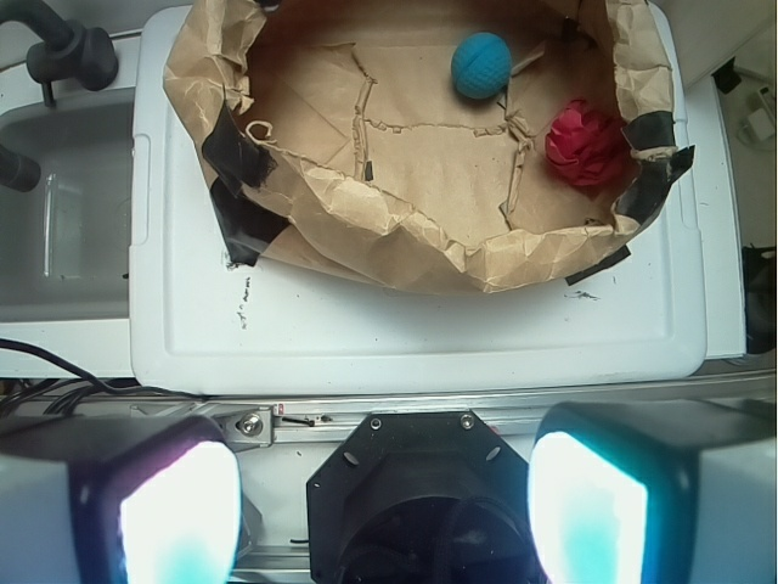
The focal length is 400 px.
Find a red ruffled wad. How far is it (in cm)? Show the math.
Position in the image: (590, 145)
Endpoints: (550, 127), (624, 168)
Size in pixels = √((624 - 550)² + (168 - 127)²) = 85 px
Actual size ≈ 5.5 cm
Distance = focal length × actual size / size in pixels = 400 × 5.5 / 85 = 25.9 cm
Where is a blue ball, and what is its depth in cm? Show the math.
Position in the image: (483, 63)
Endpoints: (481, 32), (481, 99)
Size in pixels = 99 - 32 = 67 px
Actual size ≈ 4.3 cm
Distance = focal length × actual size / size in pixels = 400 × 4.3 / 67 = 25.7 cm
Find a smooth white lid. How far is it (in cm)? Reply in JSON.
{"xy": [426, 330], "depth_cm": 27.7}
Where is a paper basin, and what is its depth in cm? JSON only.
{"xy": [366, 207], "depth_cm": 18.1}
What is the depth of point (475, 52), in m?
0.259
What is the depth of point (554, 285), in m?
0.279
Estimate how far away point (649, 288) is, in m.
0.277
